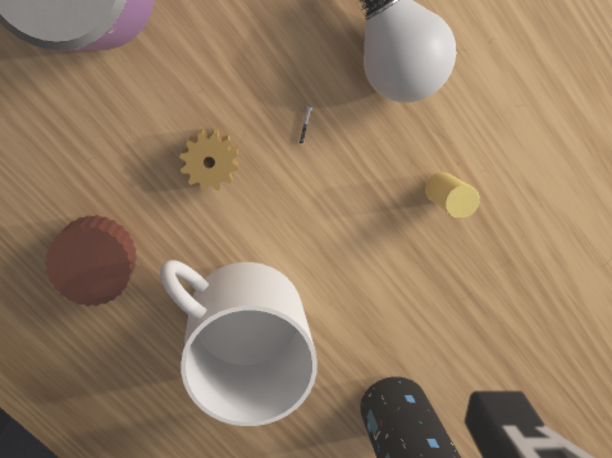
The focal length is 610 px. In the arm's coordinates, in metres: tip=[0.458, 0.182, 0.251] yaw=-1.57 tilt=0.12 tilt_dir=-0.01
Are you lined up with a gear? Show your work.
Gear: pixel (205, 168)
Spot straight below the gripper: (229, 162)
Gap right in the picture ≈ -0.016 m
Gap up in the picture ≈ -0.004 m
Picture right, in the arm's axes = (cos(yaw), sin(yaw)) = (cos(-1.57), sin(-1.57)) = (0.001, -1.000)
Picture up, in the arm's axes = (-sin(yaw), cos(yaw)) = (1.000, 0.001)
Move = gap right × picture right + gap up × picture up = -0.016 × (0.001, -1.000) + (-0.004) × (1.000, 0.001) = (-0.004, 0.016) m
Goal = tip + move = (0.458, 0.182) + (-0.004, 0.016) = (0.454, 0.198) m
Distance to move = √((-0.004)² + 0.016²) = 0.016 m
Lined up (within 0.02 m)? 0.016 < 0.02, so yes
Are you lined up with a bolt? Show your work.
Bolt: pixel (305, 123)
Spot straight below the gripper: (229, 162)
Gap right in the picture ≈ 0.051 m
Gap up in the picture ≈ 0.023 m
Picture right, in the arm's axes = (cos(yaw), sin(yaw)) = (cos(-1.57), sin(-1.57)) = (0.001, -1.000)
Picture up, in the arm's axes = (-sin(yaw), cos(yaw)) = (1.000, 0.001)
Move = gap right × picture right + gap up × picture up = 0.051 × (0.001, -1.000) + 0.023 × (1.000, 0.001) = (0.023, -0.051) m
Goal = tip + move = (0.458, 0.182) + (0.023, -0.051) = (0.481, 0.131) m
Distance to move = √(0.023² + (-0.051)²) = 0.056 m
Lined up (within 0.02 m)? 0.056 ≥ 0.02, so no
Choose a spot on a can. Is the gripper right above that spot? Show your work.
Can: pixel (71, 7)
Spot straight below the gripper: (229, 162)
Gap right in the picture ≈ -0.075 m
Gap up in the picture ≈ 0.088 m
Picture right, in the arm's axes = (cos(yaw), sin(yaw)) = (cos(-1.57), sin(-1.57)) = (0.001, -1.000)
Picture up, in the arm's axes = (-sin(yaw), cos(yaw)) = (1.000, 0.001)
Move = gap right × picture right + gap up × picture up = -0.075 × (0.001, -1.000) + 0.088 × (1.000, 0.001) = (0.088, 0.075) m
Goal = tip + move = (0.458, 0.182) + (0.088, 0.075) = (0.546, 0.257) m
Distance to move = √(0.088² + 0.075²) = 0.116 m
Lined up (within 0.02 m)? 0.116 ≥ 0.02, so no
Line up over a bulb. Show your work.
Bulb: pixel (402, 41)
Spot straight below the gripper: (229, 162)
Gap right in the picture ≈ 0.100 m
Gap up in the picture ≈ 0.074 m
Picture right, in the arm's axes = (cos(yaw), sin(yaw)) = (cos(-1.57), sin(-1.57)) = (0.001, -1.000)
Picture up, in the arm's axes = (-sin(yaw), cos(yaw)) = (1.000, 0.001)
Move = gap right × picture right + gap up × picture up = 0.100 × (0.001, -1.000) + 0.074 × (1.000, 0.001) = (0.074, -0.100) m
Goal = tip + move = (0.458, 0.182) + (0.074, -0.100) = (0.532, 0.082) m
Distance to move = √(0.074² + (-0.100)²) = 0.124 m
Lined up before the move (within 0.02 m)? 0.124 ≥ 0.02, so no
